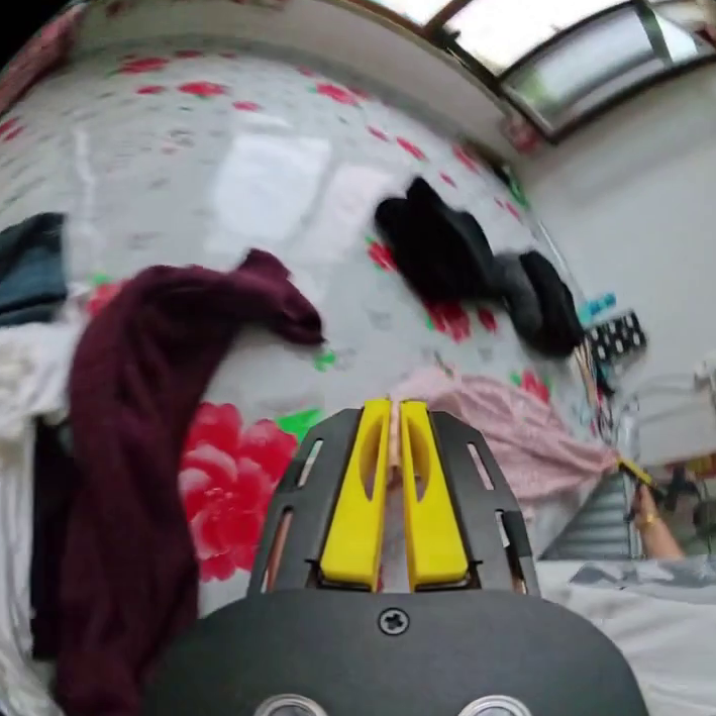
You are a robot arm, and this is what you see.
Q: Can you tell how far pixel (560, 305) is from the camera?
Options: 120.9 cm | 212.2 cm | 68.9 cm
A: 68.9 cm
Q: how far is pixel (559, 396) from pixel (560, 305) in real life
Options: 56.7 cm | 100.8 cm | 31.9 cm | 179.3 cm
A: 31.9 cm
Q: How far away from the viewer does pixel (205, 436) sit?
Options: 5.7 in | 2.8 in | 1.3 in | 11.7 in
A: 11.7 in
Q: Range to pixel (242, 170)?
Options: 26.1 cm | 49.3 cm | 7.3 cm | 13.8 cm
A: 49.3 cm
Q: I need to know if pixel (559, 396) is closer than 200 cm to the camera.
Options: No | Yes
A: Yes
